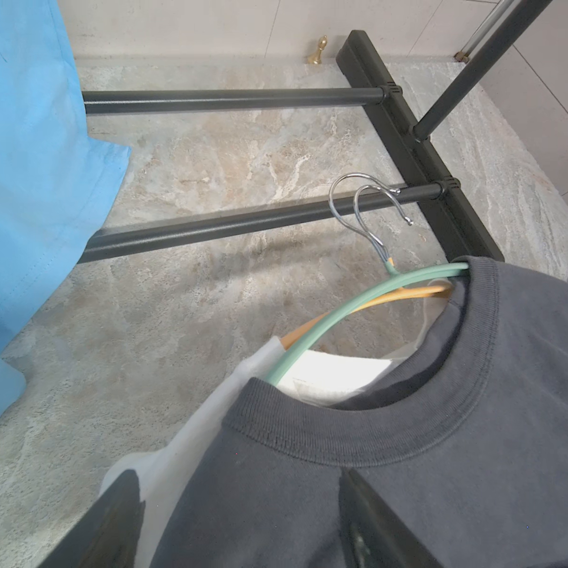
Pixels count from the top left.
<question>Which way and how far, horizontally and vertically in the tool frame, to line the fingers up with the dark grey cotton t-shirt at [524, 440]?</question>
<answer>Go 0.160 m to the right and 0.060 m down.</answer>
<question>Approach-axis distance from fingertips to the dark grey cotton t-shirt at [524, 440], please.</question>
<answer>Something like 0.063 m.</answer>
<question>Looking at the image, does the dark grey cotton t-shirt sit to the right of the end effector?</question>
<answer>yes</answer>
